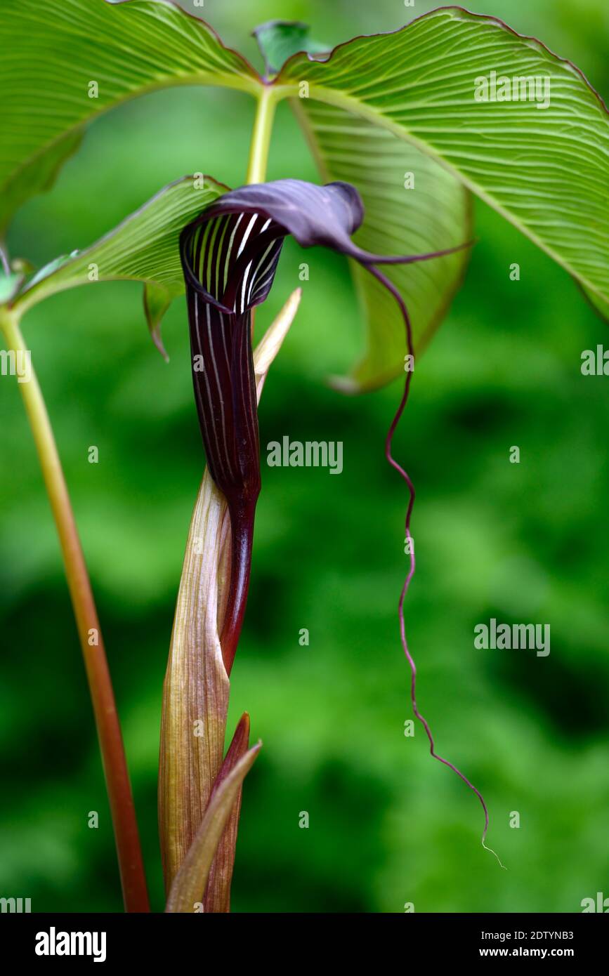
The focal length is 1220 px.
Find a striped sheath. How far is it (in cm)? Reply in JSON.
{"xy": [227, 373], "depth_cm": 25.5}
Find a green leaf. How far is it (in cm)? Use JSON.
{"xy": [391, 230], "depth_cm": 34.8}
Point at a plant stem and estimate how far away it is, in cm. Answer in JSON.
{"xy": [262, 135], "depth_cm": 28.2}
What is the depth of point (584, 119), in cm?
26.1
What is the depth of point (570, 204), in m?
0.275
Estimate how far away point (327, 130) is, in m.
0.331
